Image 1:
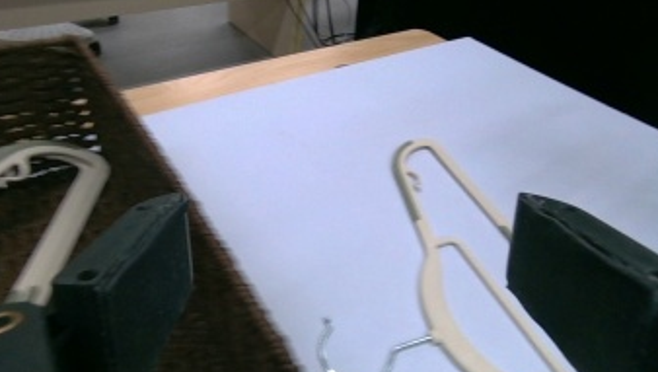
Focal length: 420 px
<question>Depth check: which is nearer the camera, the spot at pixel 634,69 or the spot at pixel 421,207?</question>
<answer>The spot at pixel 421,207</answer>
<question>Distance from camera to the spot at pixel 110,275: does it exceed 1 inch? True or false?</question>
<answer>True</answer>
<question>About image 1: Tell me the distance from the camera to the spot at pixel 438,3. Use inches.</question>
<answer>Around 56 inches</answer>
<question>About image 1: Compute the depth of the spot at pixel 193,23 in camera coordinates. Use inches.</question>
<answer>Around 82 inches</answer>
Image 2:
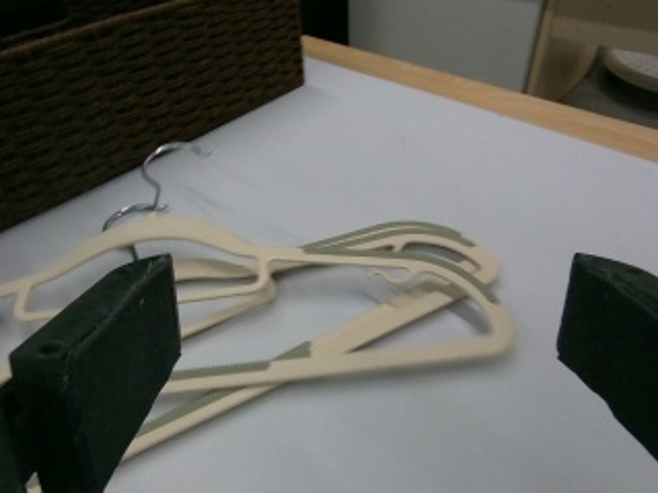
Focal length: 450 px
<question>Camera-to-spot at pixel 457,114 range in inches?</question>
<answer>Around 18 inches</answer>
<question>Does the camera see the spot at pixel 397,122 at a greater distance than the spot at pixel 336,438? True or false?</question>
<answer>True</answer>
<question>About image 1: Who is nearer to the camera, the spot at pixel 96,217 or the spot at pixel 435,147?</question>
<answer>The spot at pixel 96,217</answer>
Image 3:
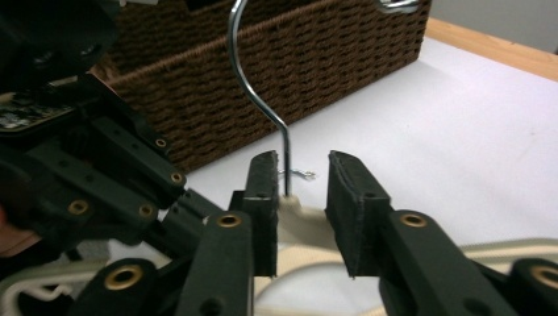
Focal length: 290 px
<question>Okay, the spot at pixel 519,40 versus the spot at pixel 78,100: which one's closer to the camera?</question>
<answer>The spot at pixel 78,100</answer>
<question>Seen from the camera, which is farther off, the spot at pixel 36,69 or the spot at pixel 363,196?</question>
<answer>The spot at pixel 36,69</answer>
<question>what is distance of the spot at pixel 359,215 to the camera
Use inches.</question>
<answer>Around 3 inches</answer>
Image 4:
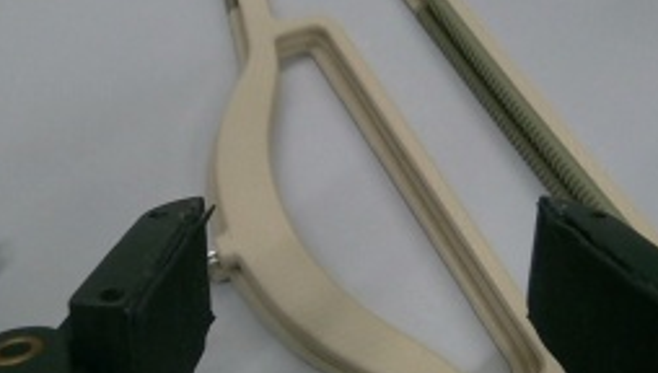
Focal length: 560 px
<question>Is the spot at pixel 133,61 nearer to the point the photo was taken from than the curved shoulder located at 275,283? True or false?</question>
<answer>False</answer>
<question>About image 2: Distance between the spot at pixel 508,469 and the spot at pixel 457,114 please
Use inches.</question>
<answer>Around 13 inches</answer>
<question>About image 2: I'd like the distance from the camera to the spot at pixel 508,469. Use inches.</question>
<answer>Around 8 inches</answer>
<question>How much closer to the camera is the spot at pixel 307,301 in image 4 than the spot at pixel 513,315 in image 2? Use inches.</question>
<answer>4 inches</answer>
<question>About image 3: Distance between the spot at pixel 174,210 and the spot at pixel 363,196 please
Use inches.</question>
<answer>Around 3 inches</answer>
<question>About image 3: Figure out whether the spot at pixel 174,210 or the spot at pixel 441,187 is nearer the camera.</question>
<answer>The spot at pixel 174,210</answer>
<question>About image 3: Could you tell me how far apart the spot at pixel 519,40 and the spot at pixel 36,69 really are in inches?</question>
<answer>Around 62 inches</answer>
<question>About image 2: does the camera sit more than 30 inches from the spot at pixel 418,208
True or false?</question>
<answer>False</answer>
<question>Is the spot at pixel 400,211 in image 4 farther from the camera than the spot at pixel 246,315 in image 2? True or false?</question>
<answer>False</answer>
